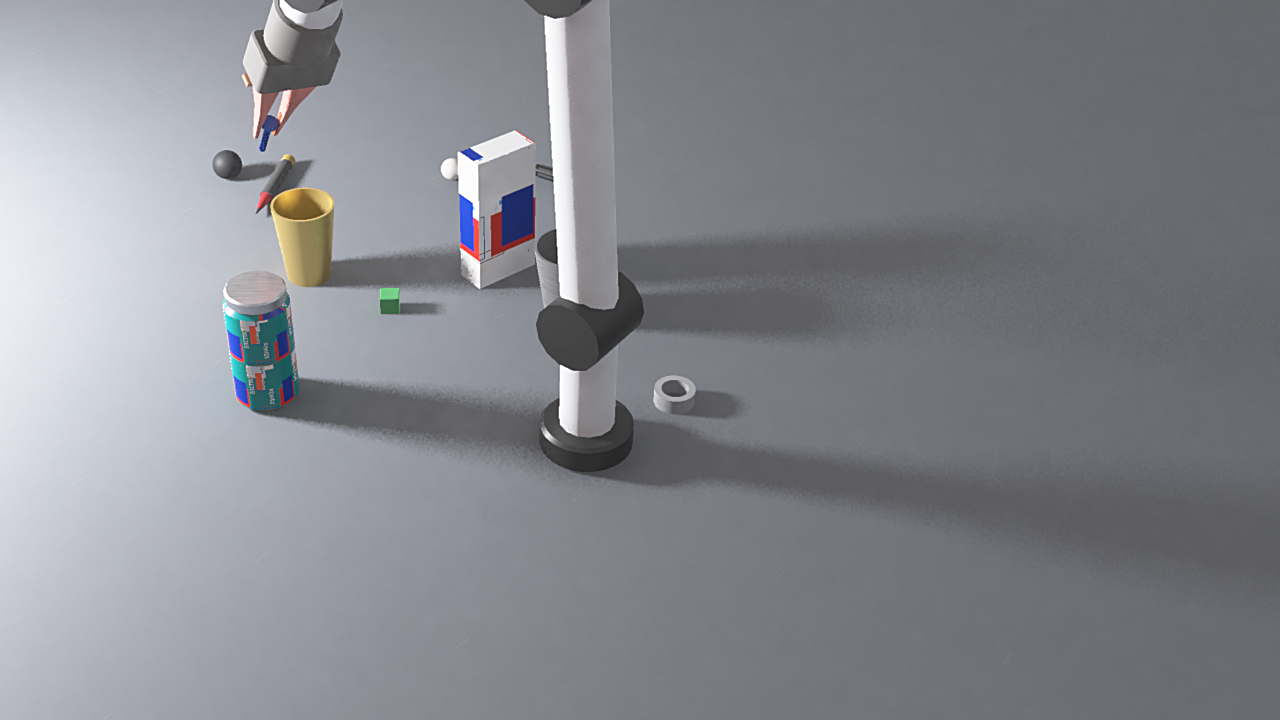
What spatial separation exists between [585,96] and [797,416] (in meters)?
0.520

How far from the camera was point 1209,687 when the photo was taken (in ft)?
5.118

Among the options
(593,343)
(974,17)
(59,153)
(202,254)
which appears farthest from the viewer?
(974,17)

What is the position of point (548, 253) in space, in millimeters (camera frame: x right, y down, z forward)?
(-112, -131, 1973)

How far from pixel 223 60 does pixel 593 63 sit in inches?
45.44

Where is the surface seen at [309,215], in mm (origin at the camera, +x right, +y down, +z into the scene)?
(-414, -181, 2014)

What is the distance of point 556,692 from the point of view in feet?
4.978

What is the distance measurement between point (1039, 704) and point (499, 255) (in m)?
0.870

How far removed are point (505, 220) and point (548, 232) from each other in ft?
0.218

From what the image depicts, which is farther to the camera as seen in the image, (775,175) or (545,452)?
(775,175)

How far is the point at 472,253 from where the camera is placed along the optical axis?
78.85 inches

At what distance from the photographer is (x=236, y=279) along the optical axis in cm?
175.9

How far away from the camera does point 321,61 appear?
170.0 centimetres

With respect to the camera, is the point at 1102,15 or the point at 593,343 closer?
the point at 593,343

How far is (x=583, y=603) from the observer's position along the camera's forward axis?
160.9 centimetres

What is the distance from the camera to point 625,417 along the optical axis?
70.30 inches

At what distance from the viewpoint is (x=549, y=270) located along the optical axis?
1.915 meters
